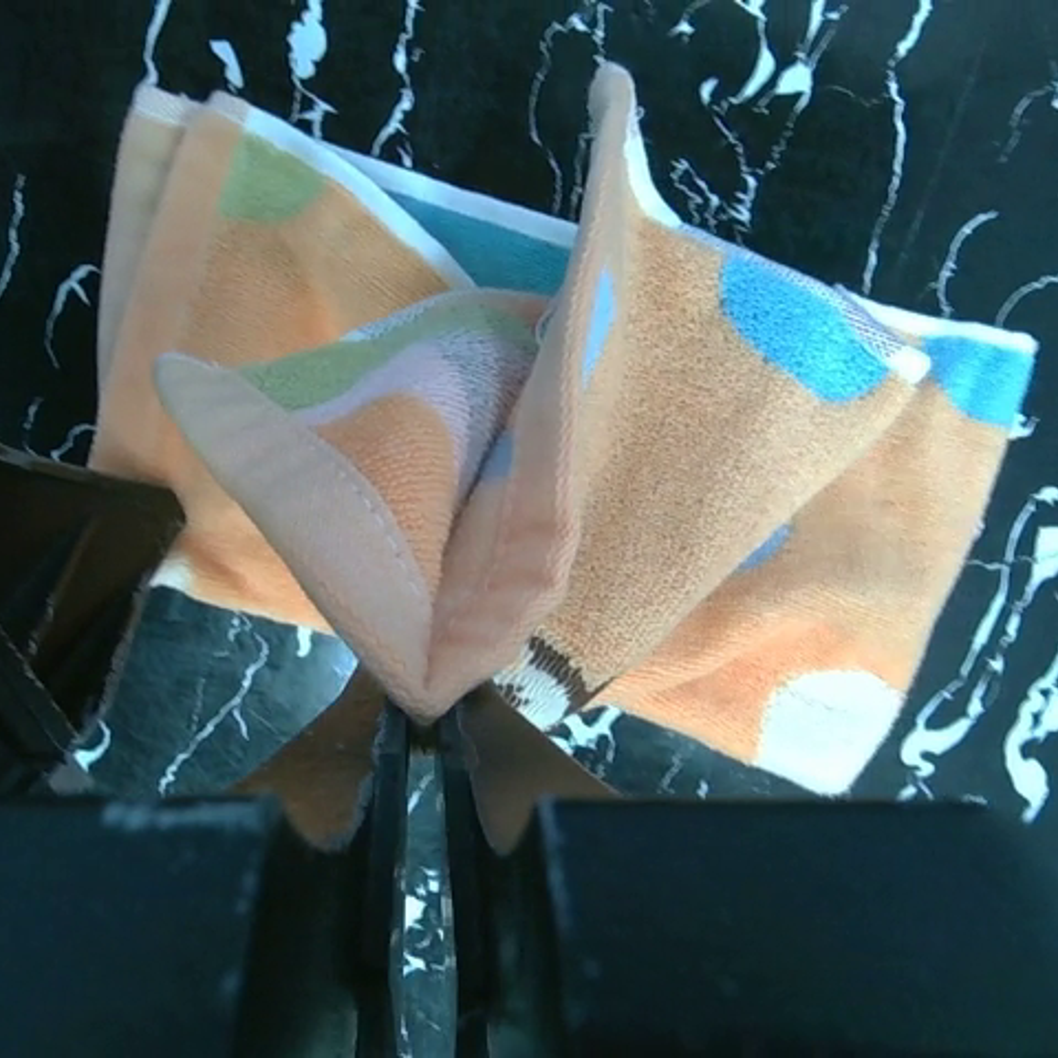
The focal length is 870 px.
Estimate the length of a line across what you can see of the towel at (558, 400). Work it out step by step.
Real span: about 24.2 cm
Endpoints: (103, 320), (995, 477)
Span in pixels = sqrt((995 - 103)^2 + (477 - 320)^2) = 906 px
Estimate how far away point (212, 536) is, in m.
0.230
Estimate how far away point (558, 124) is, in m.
0.222
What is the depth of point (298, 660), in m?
0.257
